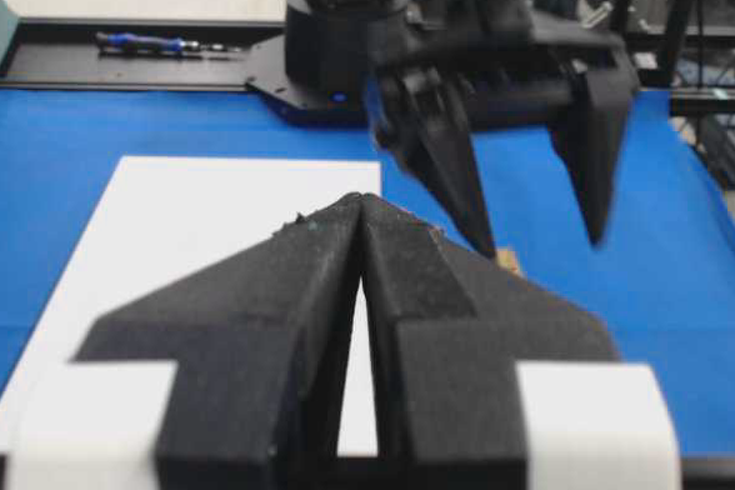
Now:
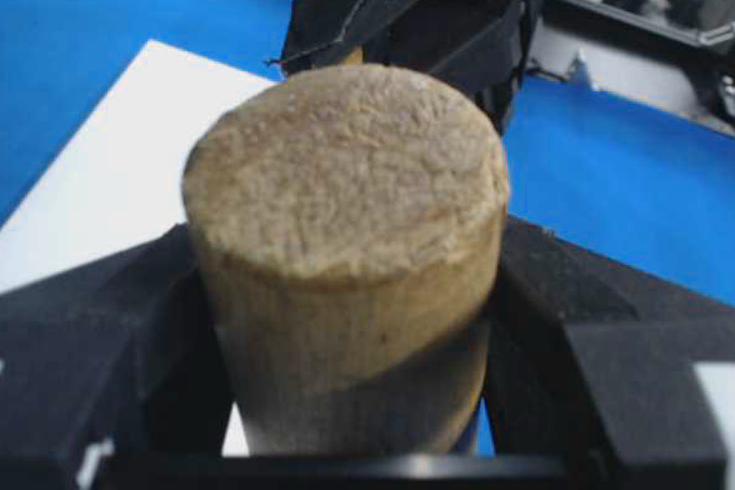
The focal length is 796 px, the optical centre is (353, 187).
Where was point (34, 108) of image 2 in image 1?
[43, 230]
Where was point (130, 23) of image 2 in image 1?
[103, 150]
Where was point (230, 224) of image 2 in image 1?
moved
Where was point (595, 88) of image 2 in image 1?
hidden
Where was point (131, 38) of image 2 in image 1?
[107, 160]
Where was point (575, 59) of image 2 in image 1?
hidden
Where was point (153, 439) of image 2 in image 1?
on the gripper
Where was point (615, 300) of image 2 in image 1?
on the gripper
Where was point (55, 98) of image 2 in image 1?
[58, 219]
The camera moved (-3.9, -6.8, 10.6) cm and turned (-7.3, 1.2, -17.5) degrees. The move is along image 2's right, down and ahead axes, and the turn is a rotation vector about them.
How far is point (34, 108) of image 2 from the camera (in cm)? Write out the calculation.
In image 1: (43, 230)
Lens distortion: small
With the camera's turn undone = (43, 230) rotated by (7.3, -1.2, 17.5) degrees = (38, 30)
Shift in y = 30 - 108 = -78 px
Pixels from centre = 30 - 187 = -157 px
Depth = (focal length * move down - pixels from centre * move ahead) / shift = (796 * (-6.8) - (-157) * 10.6) / (-78) = (-5412.8 - (-1664.2)) / (-78) = -3748.6 / (-78) = 48.1 cm
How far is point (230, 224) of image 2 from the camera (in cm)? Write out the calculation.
In image 1: it moved, so can't triangulate
Estimated depth ~ 9.1 cm
